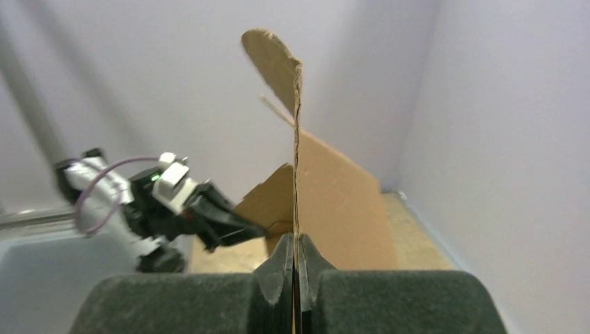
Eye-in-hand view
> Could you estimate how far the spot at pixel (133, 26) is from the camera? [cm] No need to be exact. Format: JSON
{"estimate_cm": 68}
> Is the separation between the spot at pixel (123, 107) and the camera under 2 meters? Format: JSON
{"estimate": true}
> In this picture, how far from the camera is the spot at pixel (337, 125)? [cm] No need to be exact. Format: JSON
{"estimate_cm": 95}
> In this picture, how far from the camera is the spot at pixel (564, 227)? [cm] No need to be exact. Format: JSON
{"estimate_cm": 56}
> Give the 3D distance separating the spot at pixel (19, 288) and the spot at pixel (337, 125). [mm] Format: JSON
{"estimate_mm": 948}
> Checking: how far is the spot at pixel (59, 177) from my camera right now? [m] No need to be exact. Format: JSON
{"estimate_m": 0.62}
